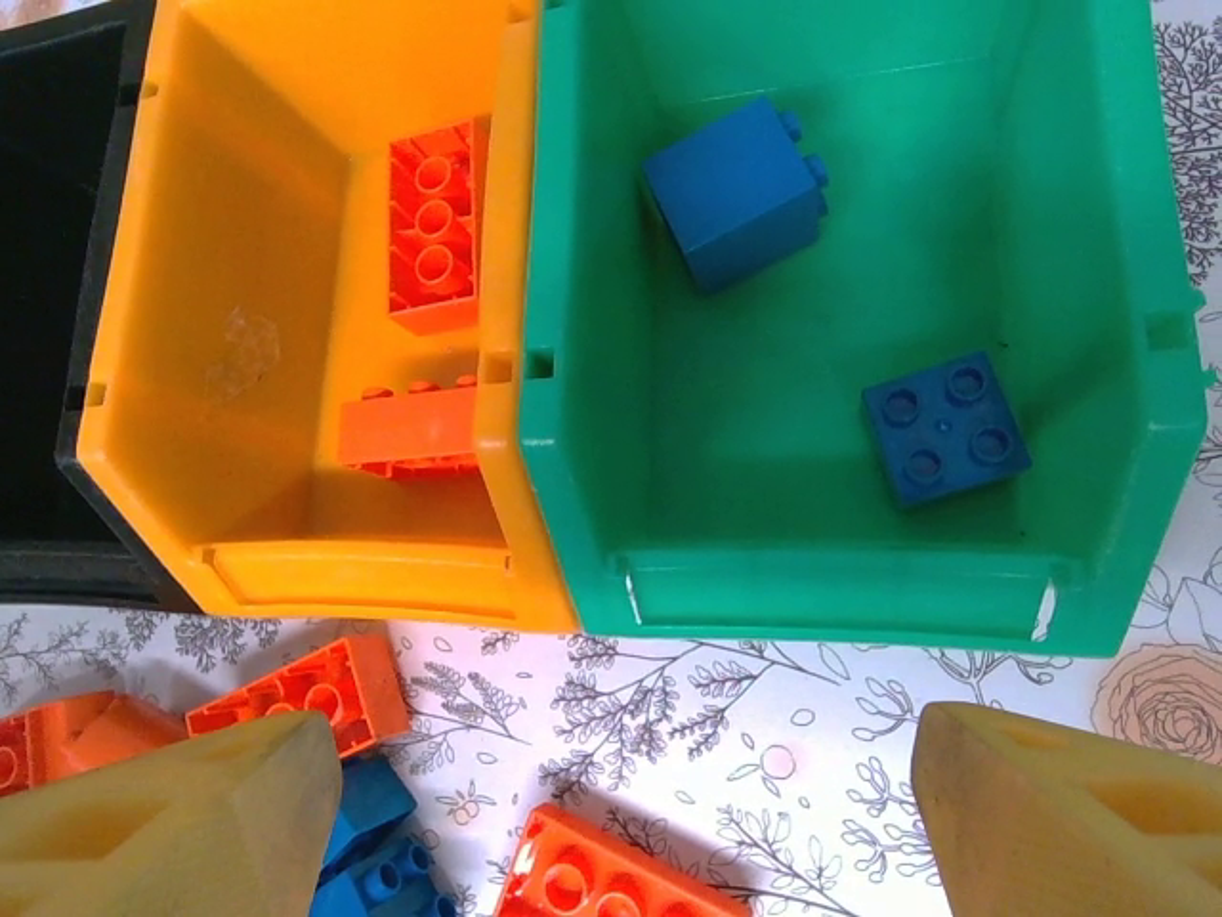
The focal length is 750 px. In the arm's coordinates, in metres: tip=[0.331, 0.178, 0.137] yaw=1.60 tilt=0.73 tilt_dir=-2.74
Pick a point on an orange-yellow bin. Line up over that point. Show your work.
Orange-yellow bin: pixel (249, 344)
Where the gripper would land: (757, 682)
Offset right in the image: about -0.143 m
Offset up in the image: about 0.102 m
Image right, in the arm's axes = (cos(yaw), sin(yaw)) = (cos(1.60), sin(1.60)) = (-0.029, 1.000)
Image up, in the arm's axes = (-sin(yaw), cos(yaw)) = (-1.000, -0.029)
Move = offset right * image right + offset up * image up = -0.143 * (-0.029, 1.000) + 0.102 * (-1.000, -0.029) = (-0.098, -0.146) m
Goal = tip + move = (0.331, 0.178) + (-0.098, -0.146) = (0.233, 0.032) m
Distance to move = sqrt((-0.098)^2 + (-0.146)^2) = 0.176 m
Lined up before moving (within 0.02 m)? 0.176 >= 0.02, so no
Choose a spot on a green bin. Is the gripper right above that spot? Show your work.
Green bin: pixel (839, 574)
Where the gripper would land: (757, 682)
Offset right in the image: about 0.026 m
Offset up in the image: about 0.025 m
Image right, in the arm's axes = (cos(yaw), sin(yaw)) = (cos(1.60), sin(1.60)) = (-0.029, 1.000)
Image up, in the arm's axes = (-sin(yaw), cos(yaw)) = (-1.000, -0.029)
Move = offset right * image right + offset up * image up = 0.026 * (-0.029, 1.000) + 0.025 * (-1.000, -0.029) = (-0.026, 0.025) m
Goal = tip + move = (0.331, 0.178) + (-0.026, 0.025) = (0.305, 0.203) m
Distance to move = sqrt((-0.026)^2 + 0.025^2) = 0.036 m
Lined up (within 0.02 m)? 0.036 >= 0.02, so no
